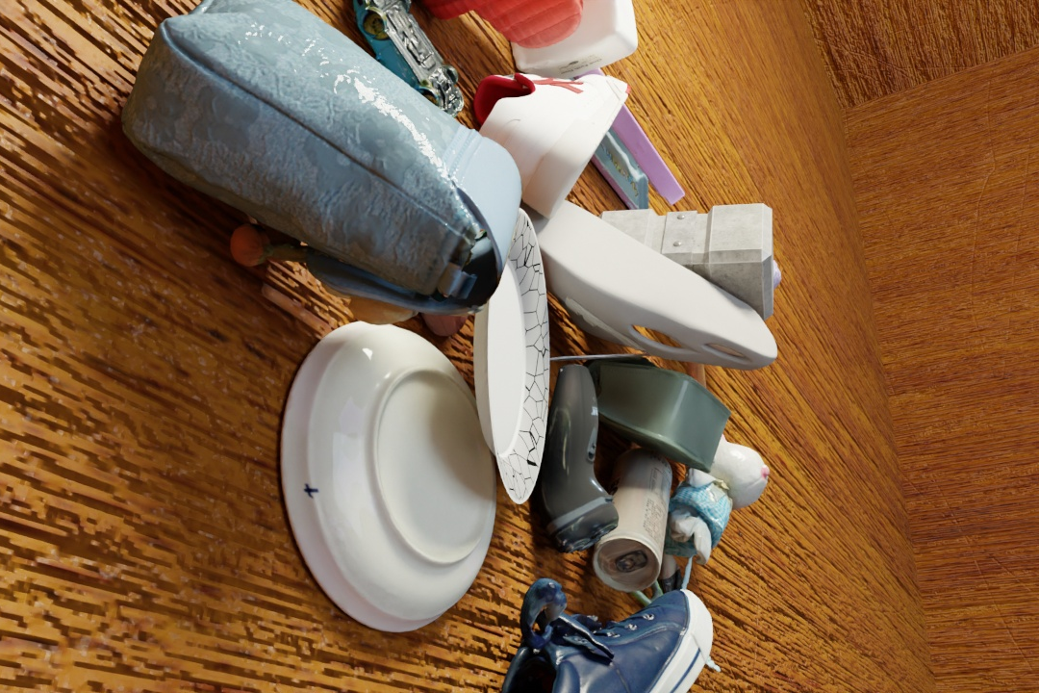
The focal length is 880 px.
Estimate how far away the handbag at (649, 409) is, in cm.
78.3
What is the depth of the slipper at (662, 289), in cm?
73.7
